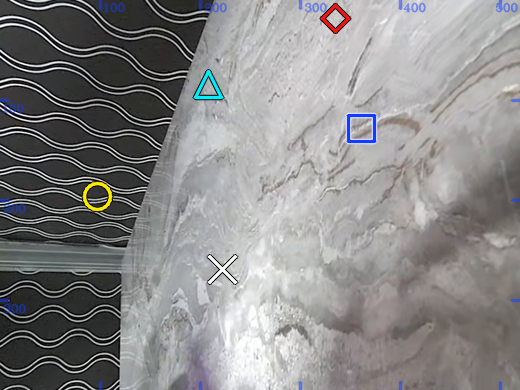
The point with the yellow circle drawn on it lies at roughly 746 mm from the camera.
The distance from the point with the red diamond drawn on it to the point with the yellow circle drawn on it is 609 mm.
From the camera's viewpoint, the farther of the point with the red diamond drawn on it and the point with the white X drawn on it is the point with the white X drawn on it.
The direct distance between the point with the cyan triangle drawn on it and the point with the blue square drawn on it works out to 246 mm.
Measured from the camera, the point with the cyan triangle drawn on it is 402 mm away.
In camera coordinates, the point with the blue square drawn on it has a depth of 178 mm.
